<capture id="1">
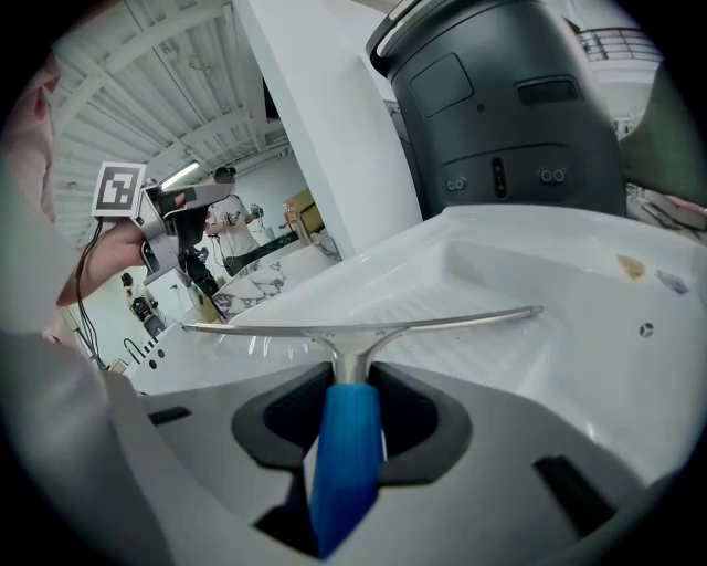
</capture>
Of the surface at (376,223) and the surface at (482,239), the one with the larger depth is the surface at (376,223).
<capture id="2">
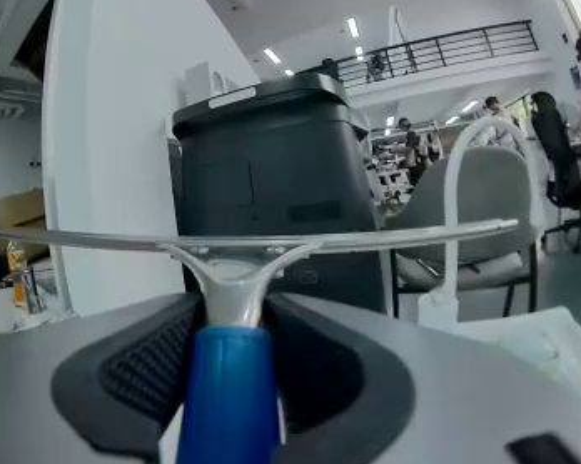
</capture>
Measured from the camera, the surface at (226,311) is 4.0 inches away.
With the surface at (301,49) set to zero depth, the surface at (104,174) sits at -189.1 inches.
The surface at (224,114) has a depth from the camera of 22.4 inches.
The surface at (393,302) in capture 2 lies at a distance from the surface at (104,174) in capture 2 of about 34.5 inches.
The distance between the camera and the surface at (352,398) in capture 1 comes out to 3.1 inches.
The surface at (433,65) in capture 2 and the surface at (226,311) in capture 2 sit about 260.8 inches from each other.
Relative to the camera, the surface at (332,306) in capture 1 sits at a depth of 9.4 inches.
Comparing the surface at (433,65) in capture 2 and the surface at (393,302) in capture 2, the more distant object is the surface at (433,65) in capture 2.
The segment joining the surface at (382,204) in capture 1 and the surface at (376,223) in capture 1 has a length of 2.0 inches.
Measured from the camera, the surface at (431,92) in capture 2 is 184.2 inches away.
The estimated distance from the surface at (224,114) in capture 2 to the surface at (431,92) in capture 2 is 229.5 inches.
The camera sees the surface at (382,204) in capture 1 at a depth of 15.6 inches.
